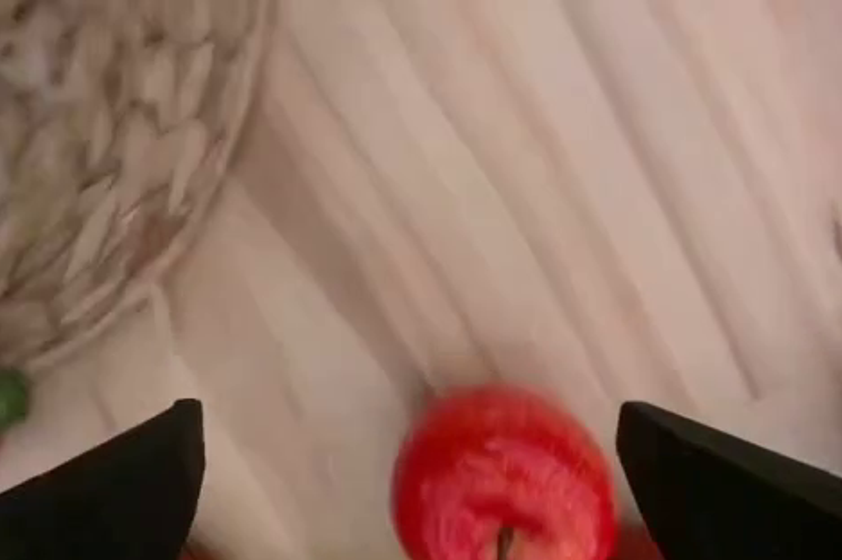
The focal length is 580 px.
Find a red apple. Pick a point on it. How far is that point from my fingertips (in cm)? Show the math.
Where the fingertips would meet: at (421, 421), depth ≈ 10.9 cm
Red apple: at (503, 499), depth ≈ 18.8 cm
Forward = object depth - fingertip depth = 18.8 - 10.9 = 7.9 cm
Right of the fingertips ≈ 3.5 cm
Down from the fingertips ≈ 3.9 cm
Straight-line distance = √(forward² + right² + down²) = √(7.9² + 3.5² + 3.9²) = 9.5 cm
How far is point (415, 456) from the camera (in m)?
0.203
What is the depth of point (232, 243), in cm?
24.7
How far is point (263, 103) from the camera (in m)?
0.233
